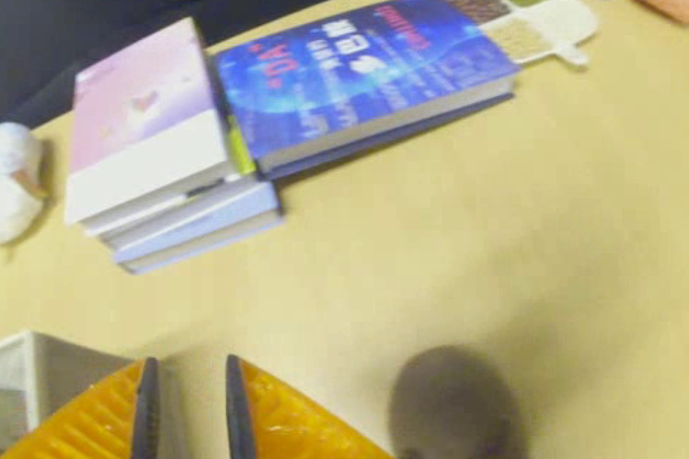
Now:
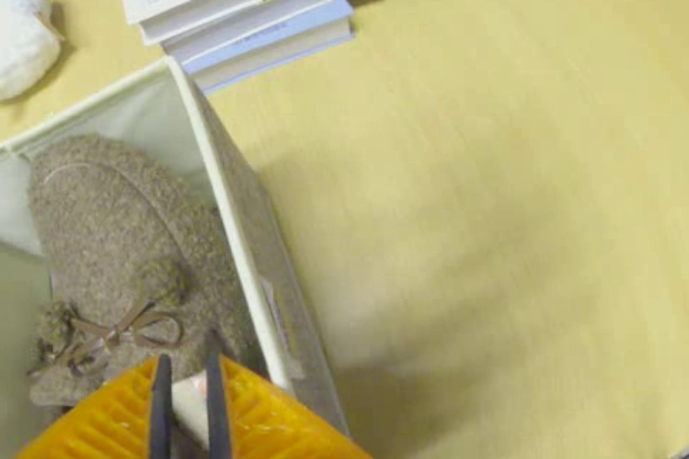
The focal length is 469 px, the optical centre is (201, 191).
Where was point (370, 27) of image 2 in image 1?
[301, 210]
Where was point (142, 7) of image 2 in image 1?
[79, 207]
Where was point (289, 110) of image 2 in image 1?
[213, 298]
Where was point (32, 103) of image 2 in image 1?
[20, 250]
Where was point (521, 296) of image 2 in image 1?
out of view
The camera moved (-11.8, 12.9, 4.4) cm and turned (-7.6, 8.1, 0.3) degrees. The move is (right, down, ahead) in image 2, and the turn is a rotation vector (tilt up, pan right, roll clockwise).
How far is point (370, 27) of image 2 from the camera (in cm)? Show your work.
In image 1: (301, 210)
Lens distortion: too large to triangulate
Depth ≈ 37.5 cm
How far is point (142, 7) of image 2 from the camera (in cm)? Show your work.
In image 1: (79, 207)
Lens distortion: too large to triangulate
Depth ≈ 34.1 cm
